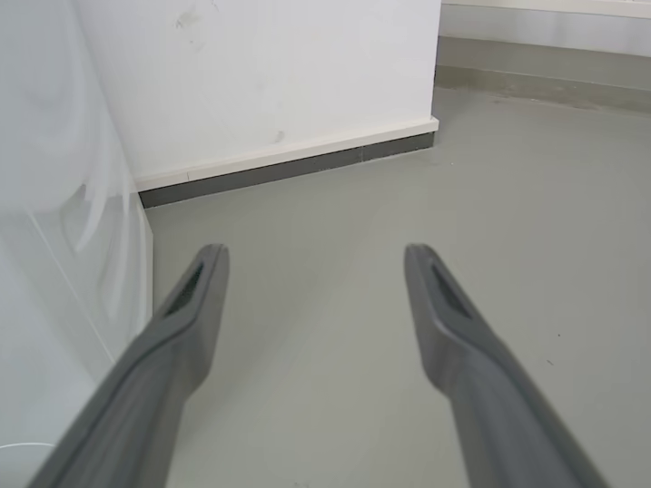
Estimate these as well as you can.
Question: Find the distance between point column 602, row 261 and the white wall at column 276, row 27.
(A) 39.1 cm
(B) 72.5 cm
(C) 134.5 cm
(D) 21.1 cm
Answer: B

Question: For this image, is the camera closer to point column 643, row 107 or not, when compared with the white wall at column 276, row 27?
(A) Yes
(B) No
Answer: B

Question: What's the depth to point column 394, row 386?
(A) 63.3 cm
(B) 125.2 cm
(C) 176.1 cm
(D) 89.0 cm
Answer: A

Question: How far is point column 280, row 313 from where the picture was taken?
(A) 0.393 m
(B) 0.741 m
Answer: B

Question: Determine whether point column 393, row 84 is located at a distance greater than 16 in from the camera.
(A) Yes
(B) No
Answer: A

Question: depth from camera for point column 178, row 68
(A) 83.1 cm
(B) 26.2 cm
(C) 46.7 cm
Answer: A

